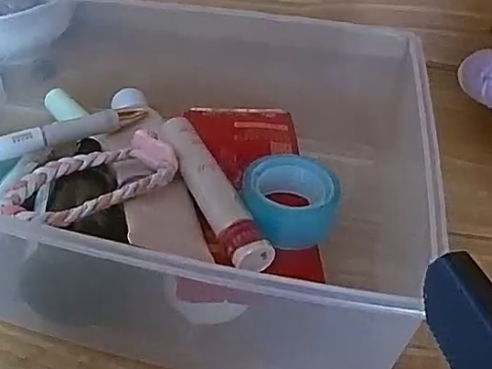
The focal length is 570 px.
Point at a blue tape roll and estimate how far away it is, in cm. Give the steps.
Location: (305, 225)
Endpoints: (241, 195), (337, 208)
Size in pixels = sqrt((337 - 241)^2 + (208 - 195)^2) = 97 px
True size ≈ 3.7 cm
Distance from the camera = focal length * true size / size in pixels = 570 * 3.7 / 97 = 21.7 cm
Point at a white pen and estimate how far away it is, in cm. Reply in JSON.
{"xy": [41, 138], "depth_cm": 26.1}
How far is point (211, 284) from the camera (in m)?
0.155
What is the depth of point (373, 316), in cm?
14.7
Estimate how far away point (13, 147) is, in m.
0.256
